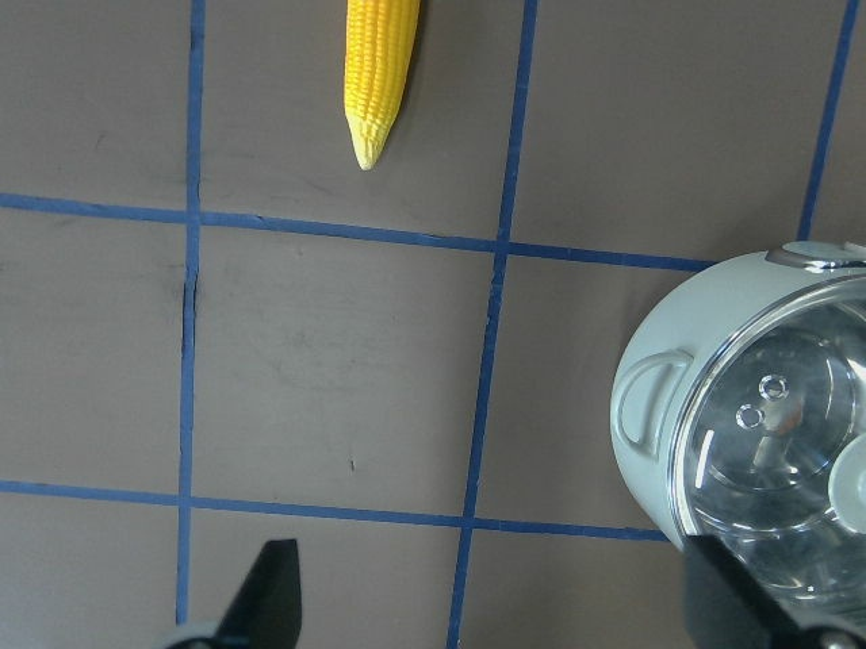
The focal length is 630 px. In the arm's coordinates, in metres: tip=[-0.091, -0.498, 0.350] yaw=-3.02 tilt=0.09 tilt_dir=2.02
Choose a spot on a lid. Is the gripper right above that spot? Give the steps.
Lid: at (771, 446)
Where the gripper would land: (439, 317)
Error right in the image ≈ 0.254 m
Error up in the image ≈ -0.097 m
Image right, in the arm's axes = (cos(yaw), sin(yaw)) = (cos(-3.02), sin(-3.02)) = (-0.993, -0.121)
Image up, in the arm's axes = (-sin(yaw), cos(yaw)) = (0.121, -0.993)
Move = error right · image right + error up · image up = 0.254 · (-0.993, -0.121) + (-0.097) · (0.121, -0.993) = (-0.264, 0.066) m
Target = tip + move = (-0.091, -0.498) + (-0.264, 0.066) = (-0.355, -0.432) m
Distance to move = √((-0.264)² + 0.066²) = 0.272 m
Lined up (within 0.02 m)? 0.272 ≥ 0.02, so no
